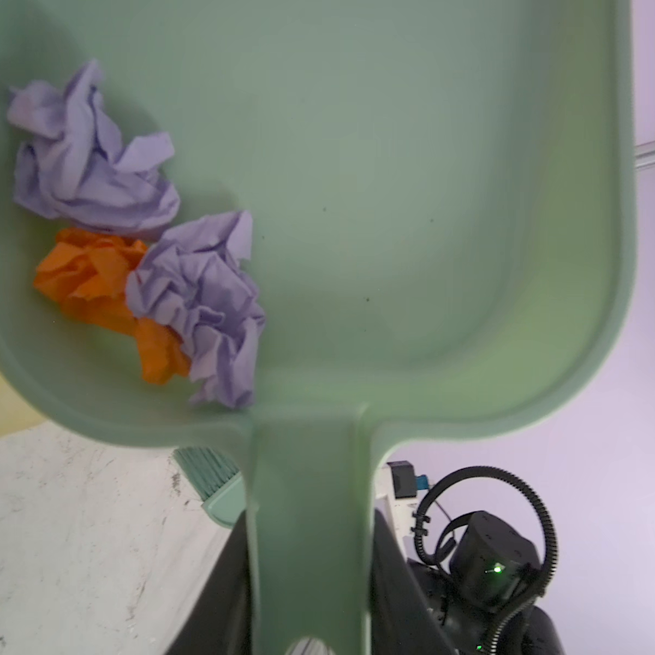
Query: How deep is the dustpan near [422, 227] relative to the fingertips, in the gripper's pointing direction? No need to be exact.
Result: 0.04 m along the approach axis.
Query: Estimate the left/right move needed to align the gripper with the dustpan near [422, 227]. No need to be exact.
Result: Around 0.03 m to the right.
